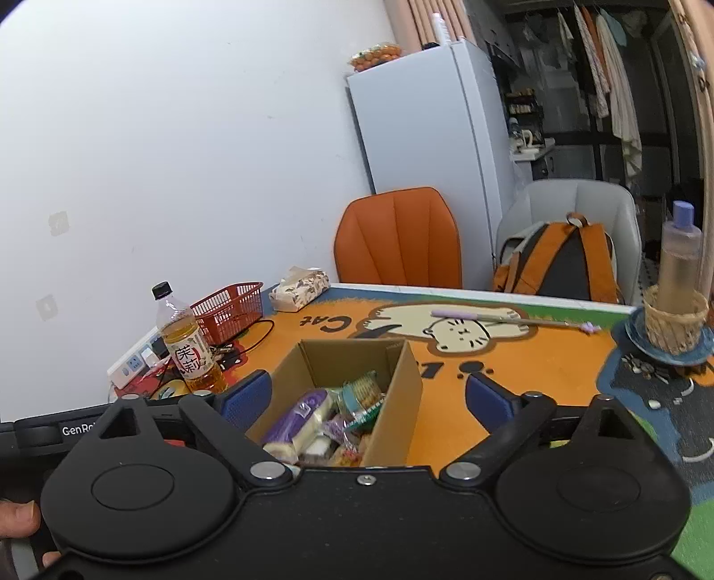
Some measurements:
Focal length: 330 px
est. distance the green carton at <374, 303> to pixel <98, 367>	can't see any green carton
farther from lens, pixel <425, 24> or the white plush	not visible
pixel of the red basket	<228, 308>
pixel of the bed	can't see any bed
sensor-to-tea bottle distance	17.7 inches
